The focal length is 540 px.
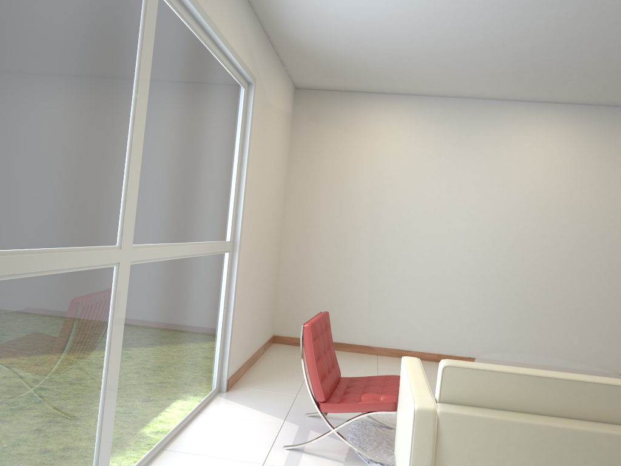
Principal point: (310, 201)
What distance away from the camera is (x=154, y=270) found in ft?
9.89

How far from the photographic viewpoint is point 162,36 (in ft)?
9.40

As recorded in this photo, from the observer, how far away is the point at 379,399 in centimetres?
351

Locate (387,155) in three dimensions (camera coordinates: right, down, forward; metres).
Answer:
(0.94, -0.56, 6.60)

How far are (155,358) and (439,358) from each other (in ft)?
13.6

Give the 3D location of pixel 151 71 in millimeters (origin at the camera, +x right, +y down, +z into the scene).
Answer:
(-818, -668, 2760)

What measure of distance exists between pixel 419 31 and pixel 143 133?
9.20 ft

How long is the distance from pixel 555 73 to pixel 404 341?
3.41 m

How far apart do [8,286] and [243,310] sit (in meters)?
3.24

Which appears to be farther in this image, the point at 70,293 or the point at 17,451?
the point at 70,293

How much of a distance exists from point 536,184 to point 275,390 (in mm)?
3891

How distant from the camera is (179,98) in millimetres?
3172

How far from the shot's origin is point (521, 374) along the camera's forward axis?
223cm

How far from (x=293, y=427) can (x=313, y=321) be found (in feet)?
2.81

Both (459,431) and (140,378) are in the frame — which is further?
(140,378)

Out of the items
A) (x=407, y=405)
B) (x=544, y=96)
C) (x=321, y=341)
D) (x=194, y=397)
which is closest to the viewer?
(x=407, y=405)

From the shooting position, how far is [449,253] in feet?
21.1

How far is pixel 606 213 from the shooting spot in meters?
6.25

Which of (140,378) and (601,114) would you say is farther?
(601,114)

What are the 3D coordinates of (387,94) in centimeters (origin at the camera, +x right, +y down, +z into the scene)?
(96, -131, 664)

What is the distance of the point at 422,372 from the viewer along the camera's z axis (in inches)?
110

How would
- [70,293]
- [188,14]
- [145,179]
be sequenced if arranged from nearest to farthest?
1. [70,293]
2. [145,179]
3. [188,14]

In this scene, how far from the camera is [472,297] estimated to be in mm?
6372
